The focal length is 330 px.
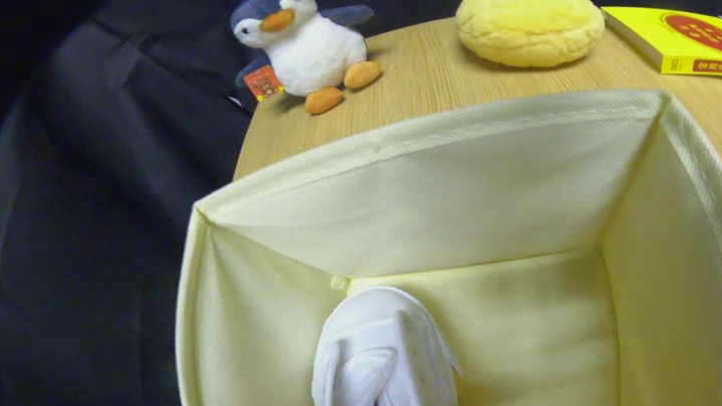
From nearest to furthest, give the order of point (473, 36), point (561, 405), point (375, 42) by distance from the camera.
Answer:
point (561, 405)
point (473, 36)
point (375, 42)

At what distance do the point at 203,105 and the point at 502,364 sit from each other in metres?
0.791

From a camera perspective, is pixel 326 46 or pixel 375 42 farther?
pixel 375 42

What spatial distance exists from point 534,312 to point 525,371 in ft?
0.156

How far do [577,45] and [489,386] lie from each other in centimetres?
36.8

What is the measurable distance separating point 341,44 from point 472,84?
6.32 inches

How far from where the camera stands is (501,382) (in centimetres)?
17.5

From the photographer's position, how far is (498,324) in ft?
0.634

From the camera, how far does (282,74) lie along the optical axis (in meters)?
0.365

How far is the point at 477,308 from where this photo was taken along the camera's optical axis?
0.204m

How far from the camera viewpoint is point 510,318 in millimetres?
191

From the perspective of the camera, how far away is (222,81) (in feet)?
2.191

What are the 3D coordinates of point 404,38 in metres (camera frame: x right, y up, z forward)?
(0.043, 0.285, 0.436)

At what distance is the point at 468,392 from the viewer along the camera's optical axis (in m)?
0.182

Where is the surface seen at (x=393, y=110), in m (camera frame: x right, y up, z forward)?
(0.030, 0.120, 0.358)

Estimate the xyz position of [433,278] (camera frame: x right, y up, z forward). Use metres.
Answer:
(0.051, -0.061, 0.226)

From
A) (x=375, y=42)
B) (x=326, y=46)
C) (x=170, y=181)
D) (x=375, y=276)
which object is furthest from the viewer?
(x=170, y=181)

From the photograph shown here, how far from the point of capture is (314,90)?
0.383 m

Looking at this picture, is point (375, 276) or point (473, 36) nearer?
point (375, 276)

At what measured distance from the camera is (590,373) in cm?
14.9

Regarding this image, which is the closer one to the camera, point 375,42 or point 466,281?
point 466,281

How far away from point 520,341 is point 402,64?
38.6 cm

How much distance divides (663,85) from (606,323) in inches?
12.60
